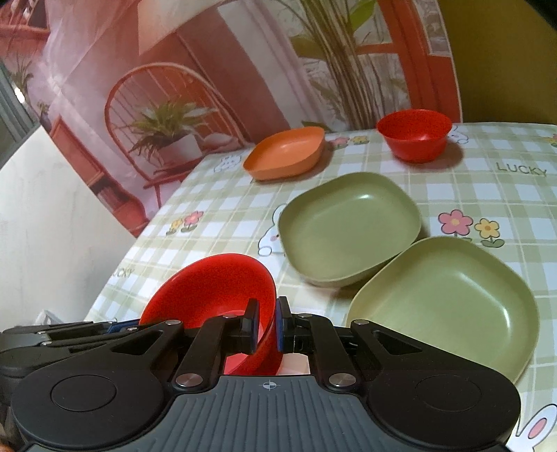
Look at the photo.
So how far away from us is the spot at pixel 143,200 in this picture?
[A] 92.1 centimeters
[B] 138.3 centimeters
A
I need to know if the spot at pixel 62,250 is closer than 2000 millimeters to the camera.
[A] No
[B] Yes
B
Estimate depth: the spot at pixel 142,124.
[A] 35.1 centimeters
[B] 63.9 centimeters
B
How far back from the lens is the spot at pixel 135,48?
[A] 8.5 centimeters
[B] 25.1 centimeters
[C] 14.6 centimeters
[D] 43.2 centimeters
D
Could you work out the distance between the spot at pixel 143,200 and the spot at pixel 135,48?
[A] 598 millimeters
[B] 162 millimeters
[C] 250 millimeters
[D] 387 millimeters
A
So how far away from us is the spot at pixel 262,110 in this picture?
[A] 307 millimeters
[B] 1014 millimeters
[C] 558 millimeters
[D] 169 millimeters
C
